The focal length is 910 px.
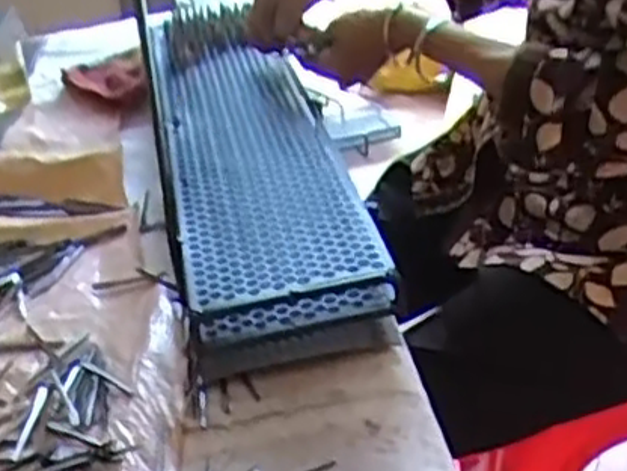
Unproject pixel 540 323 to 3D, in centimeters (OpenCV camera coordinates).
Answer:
(18.7, 7.3, 75.3)

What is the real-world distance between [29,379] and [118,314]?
8.8 cm

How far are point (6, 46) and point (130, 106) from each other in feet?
0.944

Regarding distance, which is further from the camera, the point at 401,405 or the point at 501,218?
the point at 501,218

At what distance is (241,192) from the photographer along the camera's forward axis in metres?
0.729

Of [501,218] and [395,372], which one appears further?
[501,218]

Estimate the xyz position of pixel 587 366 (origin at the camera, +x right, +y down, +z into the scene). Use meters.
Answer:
(0.232, 0.111, 0.776)

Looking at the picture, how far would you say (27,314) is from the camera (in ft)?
2.378

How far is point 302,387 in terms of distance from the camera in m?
0.627

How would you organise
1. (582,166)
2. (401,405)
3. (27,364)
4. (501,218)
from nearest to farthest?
1. (401,405)
2. (27,364)
3. (582,166)
4. (501,218)

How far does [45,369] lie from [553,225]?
0.455 m

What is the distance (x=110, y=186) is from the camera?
0.884m

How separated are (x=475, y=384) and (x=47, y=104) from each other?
0.632 meters

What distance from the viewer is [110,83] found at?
3.519 feet

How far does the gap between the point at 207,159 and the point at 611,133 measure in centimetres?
33.2

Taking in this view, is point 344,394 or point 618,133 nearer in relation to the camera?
point 344,394

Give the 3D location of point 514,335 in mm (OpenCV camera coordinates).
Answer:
(167, 83, 758)

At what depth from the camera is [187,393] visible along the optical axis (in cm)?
63.4

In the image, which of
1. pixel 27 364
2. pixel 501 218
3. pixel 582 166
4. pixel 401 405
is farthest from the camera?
pixel 501 218

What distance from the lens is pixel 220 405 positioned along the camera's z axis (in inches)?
24.73

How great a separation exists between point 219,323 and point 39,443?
144 millimetres

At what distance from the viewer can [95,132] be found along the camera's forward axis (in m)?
0.996

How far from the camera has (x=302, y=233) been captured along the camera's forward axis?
26.47 inches
